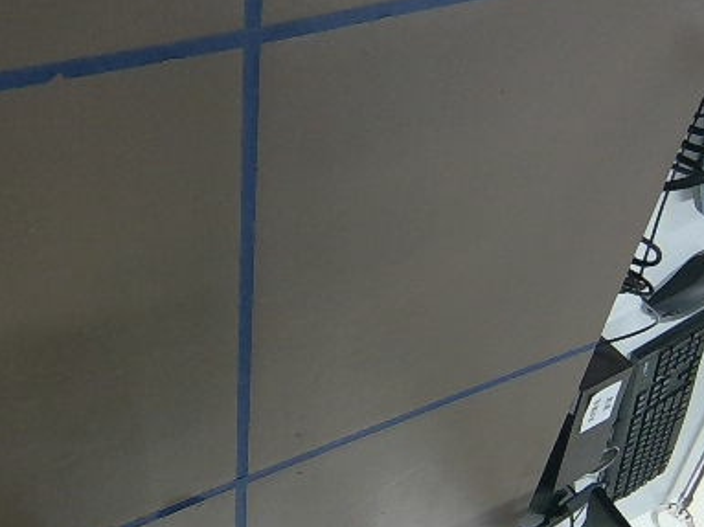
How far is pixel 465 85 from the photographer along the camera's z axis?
55.4cm

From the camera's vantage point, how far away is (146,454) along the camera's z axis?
2.004 feet

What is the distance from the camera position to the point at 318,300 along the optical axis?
23.89 inches

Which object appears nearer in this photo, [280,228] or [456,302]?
[280,228]

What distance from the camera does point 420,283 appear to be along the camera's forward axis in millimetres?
657

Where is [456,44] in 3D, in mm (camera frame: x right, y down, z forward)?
(63, -132, 530)

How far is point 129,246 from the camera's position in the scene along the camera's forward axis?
1.604 ft

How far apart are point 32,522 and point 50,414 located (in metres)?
0.11

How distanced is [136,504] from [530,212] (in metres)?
0.38

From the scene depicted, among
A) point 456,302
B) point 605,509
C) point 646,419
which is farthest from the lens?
point 646,419

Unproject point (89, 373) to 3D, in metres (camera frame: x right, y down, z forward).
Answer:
(-0.168, 0.070, 0.533)

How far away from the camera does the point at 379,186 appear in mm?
569

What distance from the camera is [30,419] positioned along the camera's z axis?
0.53 meters

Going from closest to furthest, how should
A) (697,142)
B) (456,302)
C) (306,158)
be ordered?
(306,158), (456,302), (697,142)

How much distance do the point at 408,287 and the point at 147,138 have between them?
266 mm

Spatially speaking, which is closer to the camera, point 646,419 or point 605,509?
point 605,509

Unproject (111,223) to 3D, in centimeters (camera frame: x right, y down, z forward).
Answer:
(-13.5, -2.3, 47.2)

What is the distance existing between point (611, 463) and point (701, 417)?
0.772 feet

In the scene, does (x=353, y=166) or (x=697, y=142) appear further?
(x=697, y=142)

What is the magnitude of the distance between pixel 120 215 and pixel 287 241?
0.12m

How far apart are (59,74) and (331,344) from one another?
311 millimetres

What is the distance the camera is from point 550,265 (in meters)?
0.74

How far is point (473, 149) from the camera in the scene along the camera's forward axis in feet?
1.95
